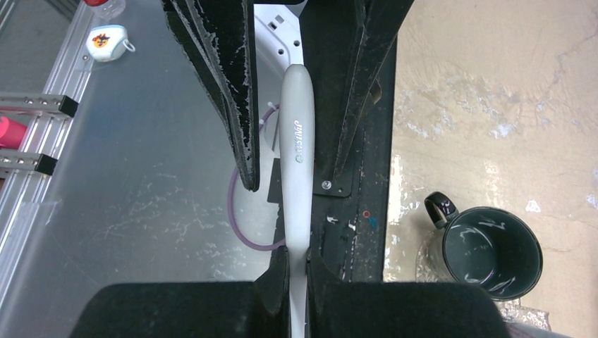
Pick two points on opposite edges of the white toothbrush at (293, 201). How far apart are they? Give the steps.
Real size ~ 1.3 cm
Edge pixels: (283, 201), (311, 201)
Size in the image = 311 - 283 = 28 px
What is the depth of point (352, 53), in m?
0.10
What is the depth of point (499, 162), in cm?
40.8
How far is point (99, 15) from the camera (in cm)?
58.7
